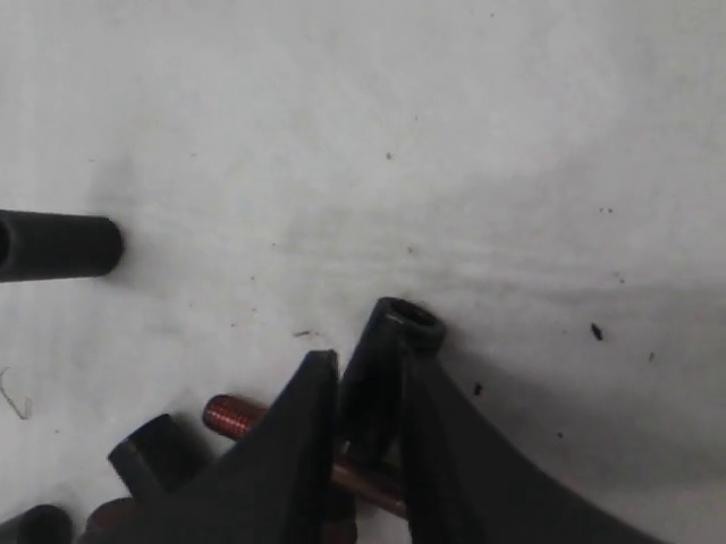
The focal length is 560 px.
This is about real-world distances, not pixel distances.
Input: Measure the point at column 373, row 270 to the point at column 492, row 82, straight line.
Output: 5.3 centimeters
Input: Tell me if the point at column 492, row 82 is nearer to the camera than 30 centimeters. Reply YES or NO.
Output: YES
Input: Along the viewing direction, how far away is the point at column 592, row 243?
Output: 12.4 centimeters
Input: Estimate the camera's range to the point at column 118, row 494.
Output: 16.4 centimeters
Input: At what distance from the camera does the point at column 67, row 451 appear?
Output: 17.0 centimeters
